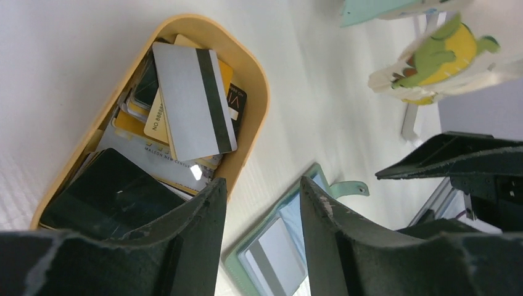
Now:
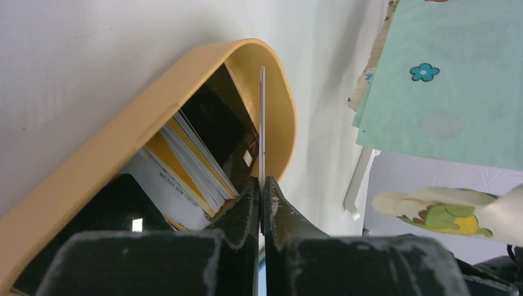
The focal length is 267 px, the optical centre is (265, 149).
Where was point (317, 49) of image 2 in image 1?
out of view
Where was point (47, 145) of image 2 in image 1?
[72, 104]
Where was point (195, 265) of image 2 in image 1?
on the gripper
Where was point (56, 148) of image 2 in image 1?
[78, 105]
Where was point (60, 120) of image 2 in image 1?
[75, 86]
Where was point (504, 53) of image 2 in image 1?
out of view
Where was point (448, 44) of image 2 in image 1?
out of view
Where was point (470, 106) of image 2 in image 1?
out of view
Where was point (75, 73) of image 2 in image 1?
[74, 53]
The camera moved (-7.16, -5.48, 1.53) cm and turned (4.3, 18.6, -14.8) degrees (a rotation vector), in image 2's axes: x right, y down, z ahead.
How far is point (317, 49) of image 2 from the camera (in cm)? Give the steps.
Match in image 1: out of view, so can't triangulate
Depth by eye ≈ 31.2 cm
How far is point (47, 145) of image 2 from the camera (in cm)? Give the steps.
Match in image 1: (72, 104)
Lens distortion: small
Without the rotation = (72, 104) rotated by (-4.3, -18.6, 14.8) degrees = (-75, 34)
Disparity in x = -75 − 47 = -122 px
Pixels from centre = -75 − 265 = -340 px
Depth = (focal length × move right − pixels from centre × move ahead) / disparity = (267 × (-7.16) − (-340) × 1.53) / (-122) = (-1911.72 − (-520.2)) / (-122) = -1391.52 / (-122) = 11.4 cm
